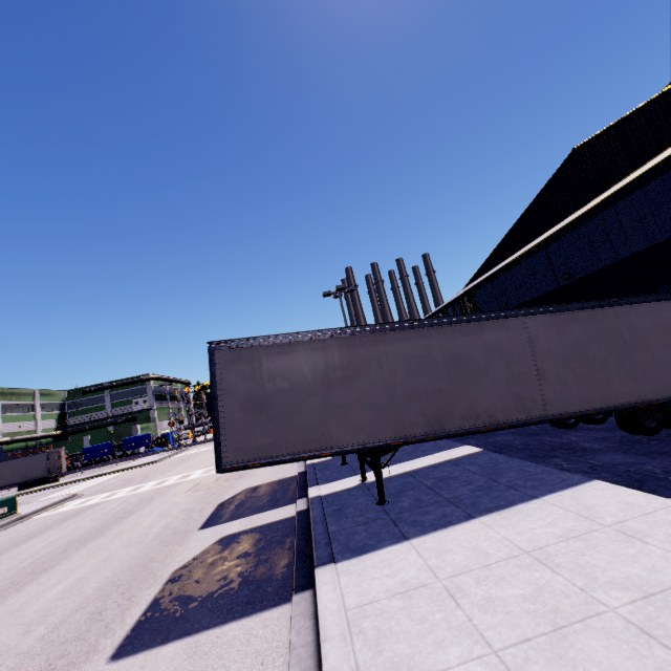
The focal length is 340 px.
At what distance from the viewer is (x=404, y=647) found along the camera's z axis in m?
3.38

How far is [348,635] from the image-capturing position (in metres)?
3.67

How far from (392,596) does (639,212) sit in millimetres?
15514

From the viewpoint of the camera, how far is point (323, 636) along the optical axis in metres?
3.74

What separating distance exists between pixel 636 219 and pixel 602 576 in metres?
14.0

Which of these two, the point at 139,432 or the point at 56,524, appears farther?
the point at 139,432

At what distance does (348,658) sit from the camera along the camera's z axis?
132 inches

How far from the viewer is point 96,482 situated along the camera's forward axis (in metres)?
28.4

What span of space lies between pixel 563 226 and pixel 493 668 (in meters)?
9.17

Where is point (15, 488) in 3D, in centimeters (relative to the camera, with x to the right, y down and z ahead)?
(-3965, 1888, 4153)

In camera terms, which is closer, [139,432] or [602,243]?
[602,243]

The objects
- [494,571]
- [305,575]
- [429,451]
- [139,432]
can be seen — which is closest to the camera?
[494,571]

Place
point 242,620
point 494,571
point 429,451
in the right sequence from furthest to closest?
point 429,451 → point 242,620 → point 494,571

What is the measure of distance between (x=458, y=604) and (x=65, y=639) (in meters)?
6.30

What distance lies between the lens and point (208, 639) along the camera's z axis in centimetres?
463

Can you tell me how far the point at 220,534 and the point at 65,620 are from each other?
3.27 meters

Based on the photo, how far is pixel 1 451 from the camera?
50.4 metres

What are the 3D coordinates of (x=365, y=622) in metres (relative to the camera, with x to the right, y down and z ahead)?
(0.34, 3.30, 3.86)

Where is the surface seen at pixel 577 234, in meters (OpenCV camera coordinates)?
(10.88, -4.56, 15.11)

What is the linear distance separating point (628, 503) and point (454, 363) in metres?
3.86

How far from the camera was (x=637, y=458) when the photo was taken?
28.2 feet

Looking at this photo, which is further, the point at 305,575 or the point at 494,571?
the point at 305,575

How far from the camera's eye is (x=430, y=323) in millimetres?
8180
